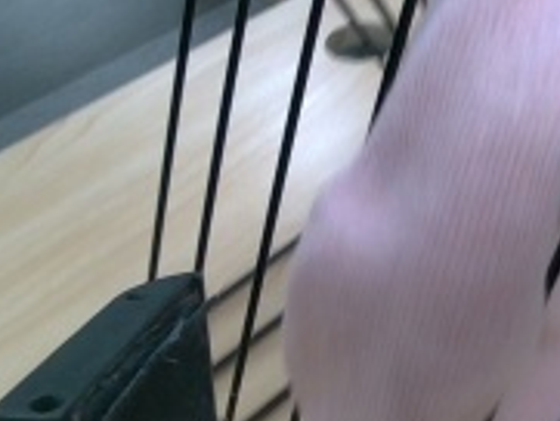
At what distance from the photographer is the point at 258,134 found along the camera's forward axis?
0.410 metres

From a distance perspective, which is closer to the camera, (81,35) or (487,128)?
(487,128)

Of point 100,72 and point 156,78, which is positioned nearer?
point 156,78

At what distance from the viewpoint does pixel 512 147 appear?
10.9cm

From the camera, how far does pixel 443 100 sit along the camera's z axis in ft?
0.392

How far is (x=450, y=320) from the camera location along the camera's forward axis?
12.7 cm

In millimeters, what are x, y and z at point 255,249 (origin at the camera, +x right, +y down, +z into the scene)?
(-11, 20, 343)

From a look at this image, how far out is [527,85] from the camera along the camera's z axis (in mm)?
108

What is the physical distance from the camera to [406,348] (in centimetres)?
13.6

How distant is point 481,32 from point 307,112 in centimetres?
30.5

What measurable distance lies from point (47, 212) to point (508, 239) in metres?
0.322

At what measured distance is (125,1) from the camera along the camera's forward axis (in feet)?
6.088

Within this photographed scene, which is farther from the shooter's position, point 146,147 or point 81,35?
point 81,35

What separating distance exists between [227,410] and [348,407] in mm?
123

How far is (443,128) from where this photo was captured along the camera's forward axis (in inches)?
4.70

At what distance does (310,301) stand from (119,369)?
0.257ft

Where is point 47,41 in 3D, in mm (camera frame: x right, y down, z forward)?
(-540, -397, 1763)

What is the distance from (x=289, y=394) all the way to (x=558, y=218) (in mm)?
186

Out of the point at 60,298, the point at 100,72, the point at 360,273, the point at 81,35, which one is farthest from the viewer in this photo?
the point at 81,35

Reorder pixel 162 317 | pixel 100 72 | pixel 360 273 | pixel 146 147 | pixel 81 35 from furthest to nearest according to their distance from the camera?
pixel 81 35 → pixel 100 72 → pixel 146 147 → pixel 360 273 → pixel 162 317

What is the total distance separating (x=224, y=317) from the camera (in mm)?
313

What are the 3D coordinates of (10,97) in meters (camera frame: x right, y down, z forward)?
(-0.574, -0.240, 1.612)

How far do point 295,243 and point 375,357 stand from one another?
195 mm
